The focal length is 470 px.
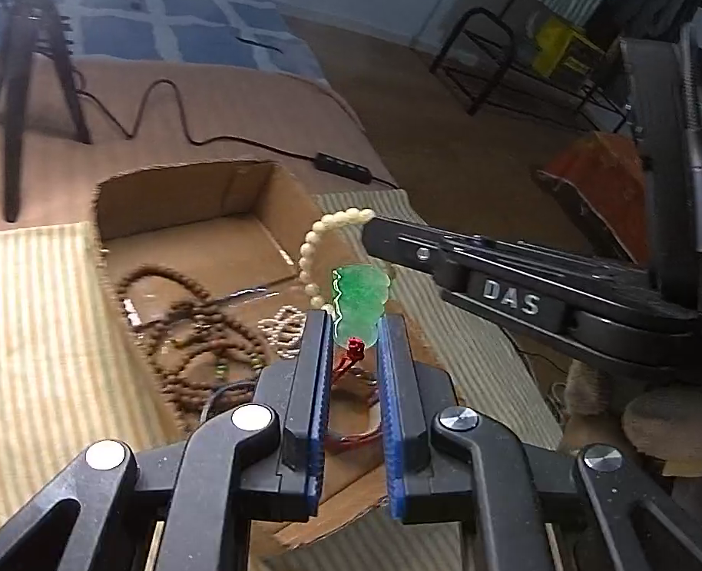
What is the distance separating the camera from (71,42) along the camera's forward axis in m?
0.47

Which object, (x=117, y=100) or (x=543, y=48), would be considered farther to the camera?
(x=543, y=48)

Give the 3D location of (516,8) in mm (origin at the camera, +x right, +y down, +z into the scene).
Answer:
(851, -1365, 1981)

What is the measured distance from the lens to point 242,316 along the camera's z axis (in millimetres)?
350

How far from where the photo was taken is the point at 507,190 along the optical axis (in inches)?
59.51

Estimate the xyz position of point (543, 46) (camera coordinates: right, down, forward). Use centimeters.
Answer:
(90.5, -107.4, 185.9)

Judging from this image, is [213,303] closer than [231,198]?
Yes

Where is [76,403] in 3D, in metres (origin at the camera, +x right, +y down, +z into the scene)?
(-0.169, 0.080, 0.254)

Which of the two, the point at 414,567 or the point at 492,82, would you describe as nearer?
the point at 414,567

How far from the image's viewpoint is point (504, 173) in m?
1.60

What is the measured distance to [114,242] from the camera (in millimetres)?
328

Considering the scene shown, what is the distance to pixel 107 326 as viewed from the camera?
0.29 meters

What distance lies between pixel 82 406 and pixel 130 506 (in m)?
0.23

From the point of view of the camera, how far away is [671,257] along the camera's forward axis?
4.55 inches

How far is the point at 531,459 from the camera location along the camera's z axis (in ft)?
0.25

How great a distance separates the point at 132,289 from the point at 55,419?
0.11 m

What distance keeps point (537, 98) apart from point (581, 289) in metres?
2.81

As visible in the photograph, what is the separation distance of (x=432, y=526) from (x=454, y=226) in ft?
3.23

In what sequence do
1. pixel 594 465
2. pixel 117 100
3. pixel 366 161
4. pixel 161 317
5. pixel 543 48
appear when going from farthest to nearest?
pixel 543 48, pixel 366 161, pixel 117 100, pixel 161 317, pixel 594 465

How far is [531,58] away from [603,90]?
651 mm

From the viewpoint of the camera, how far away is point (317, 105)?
0.61m

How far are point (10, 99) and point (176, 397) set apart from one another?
243mm

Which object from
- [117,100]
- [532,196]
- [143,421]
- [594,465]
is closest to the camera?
[594,465]
